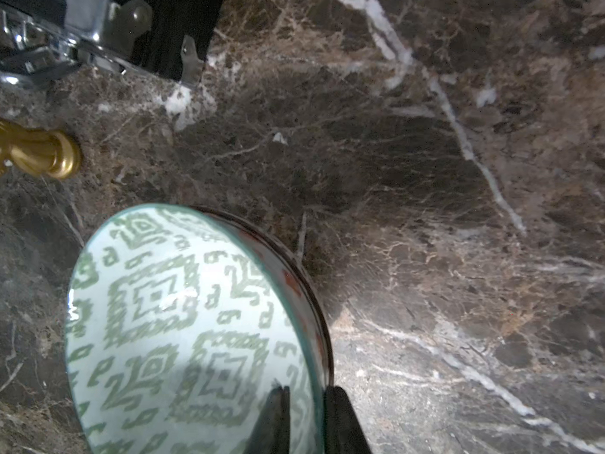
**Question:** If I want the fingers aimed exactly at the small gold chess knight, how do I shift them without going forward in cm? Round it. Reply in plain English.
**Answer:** 16 centimeters to the left and 5 centimeters up to line up with the small gold chess knight.

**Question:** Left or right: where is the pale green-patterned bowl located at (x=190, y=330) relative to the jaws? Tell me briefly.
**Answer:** That's left.

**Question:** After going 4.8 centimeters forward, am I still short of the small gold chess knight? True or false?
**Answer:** True.

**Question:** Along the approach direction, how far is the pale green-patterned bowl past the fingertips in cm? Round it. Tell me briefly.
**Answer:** It's 5 centimeters.

